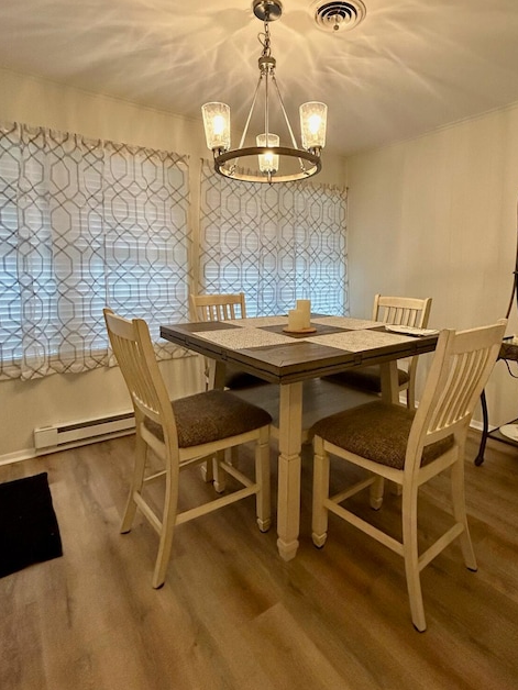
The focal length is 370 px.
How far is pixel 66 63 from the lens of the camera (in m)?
2.04

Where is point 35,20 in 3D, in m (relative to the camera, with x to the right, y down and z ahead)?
(-1.02, -1.51, 1.66)

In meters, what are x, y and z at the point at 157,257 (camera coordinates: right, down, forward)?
(-0.72, -0.66, 2.74)

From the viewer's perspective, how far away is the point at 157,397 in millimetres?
1350

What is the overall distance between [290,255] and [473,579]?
2.58 meters

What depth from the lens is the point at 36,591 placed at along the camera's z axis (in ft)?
5.06

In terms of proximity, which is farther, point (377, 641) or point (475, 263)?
point (475, 263)

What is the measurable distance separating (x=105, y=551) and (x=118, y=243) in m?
1.82

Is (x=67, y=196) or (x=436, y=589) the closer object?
(x=436, y=589)

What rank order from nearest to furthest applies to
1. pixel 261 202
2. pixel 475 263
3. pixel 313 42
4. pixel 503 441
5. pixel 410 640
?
pixel 410 640, pixel 313 42, pixel 503 441, pixel 475 263, pixel 261 202

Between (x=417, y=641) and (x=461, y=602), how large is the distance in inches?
9.5

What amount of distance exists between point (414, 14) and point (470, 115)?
132 centimetres

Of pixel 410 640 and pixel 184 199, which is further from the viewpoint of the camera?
pixel 184 199

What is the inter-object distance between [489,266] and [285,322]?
1.59 m

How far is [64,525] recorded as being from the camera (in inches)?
74.4

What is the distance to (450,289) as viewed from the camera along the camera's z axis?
9.15 ft

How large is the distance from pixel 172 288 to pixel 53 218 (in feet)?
2.82

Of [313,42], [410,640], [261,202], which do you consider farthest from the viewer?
[261,202]

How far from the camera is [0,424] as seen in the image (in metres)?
2.45

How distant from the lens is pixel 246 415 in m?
1.63

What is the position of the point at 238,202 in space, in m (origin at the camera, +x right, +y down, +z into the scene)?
(-0.16, -1.19, 2.96)

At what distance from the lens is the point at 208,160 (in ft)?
9.03

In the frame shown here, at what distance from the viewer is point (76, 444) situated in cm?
264
